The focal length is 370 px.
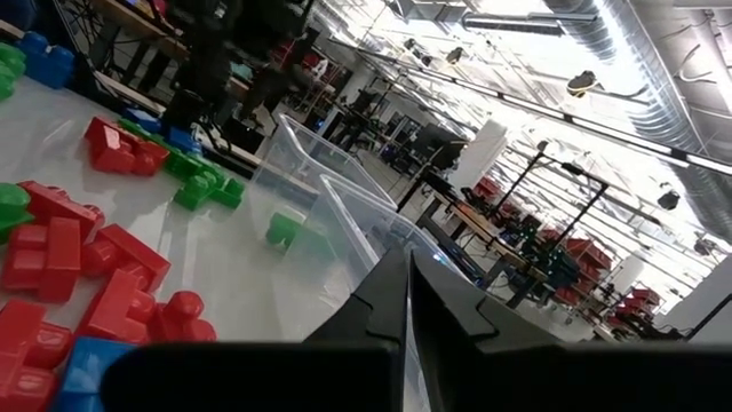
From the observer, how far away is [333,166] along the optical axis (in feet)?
2.396

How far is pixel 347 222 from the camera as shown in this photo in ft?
1.127

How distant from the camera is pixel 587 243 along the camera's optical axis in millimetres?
4123

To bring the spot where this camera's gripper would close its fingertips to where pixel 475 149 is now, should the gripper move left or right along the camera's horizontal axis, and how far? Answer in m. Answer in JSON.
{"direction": "right", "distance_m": 1.222}

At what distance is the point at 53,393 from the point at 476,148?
166.06 inches

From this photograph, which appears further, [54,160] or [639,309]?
[639,309]

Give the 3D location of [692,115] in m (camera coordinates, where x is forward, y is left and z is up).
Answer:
(3.592, -3.226, 0.894)

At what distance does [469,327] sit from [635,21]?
4.043 m

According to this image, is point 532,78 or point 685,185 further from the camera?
point 532,78

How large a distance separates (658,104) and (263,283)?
4.357m

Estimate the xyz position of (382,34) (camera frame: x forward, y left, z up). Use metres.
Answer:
(5.383, -0.269, 2.501)

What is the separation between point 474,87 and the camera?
553.5 cm

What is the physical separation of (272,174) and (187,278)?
26.0 centimetres

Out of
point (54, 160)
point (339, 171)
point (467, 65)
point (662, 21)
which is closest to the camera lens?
point (54, 160)

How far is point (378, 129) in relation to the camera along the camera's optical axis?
5.193 m

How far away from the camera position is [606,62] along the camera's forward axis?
11.320 feet

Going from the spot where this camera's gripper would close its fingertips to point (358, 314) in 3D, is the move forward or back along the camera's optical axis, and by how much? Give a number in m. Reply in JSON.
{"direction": "back", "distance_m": 0.043}

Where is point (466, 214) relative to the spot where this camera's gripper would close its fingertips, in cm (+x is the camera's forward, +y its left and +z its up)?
(350.9, -98.6, -6.4)

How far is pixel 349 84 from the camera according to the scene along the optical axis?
5326mm

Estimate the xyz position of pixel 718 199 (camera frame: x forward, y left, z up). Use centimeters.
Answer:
(404.1, -391.7, 7.1)

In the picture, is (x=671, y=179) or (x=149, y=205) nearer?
(x=149, y=205)

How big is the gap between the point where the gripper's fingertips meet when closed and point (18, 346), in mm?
221

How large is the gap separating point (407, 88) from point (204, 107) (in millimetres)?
5229

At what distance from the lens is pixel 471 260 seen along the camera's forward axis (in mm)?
3428

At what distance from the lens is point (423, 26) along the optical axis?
5.405m

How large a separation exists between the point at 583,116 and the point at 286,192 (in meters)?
5.144

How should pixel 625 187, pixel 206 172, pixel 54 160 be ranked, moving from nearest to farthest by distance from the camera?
pixel 54 160
pixel 206 172
pixel 625 187
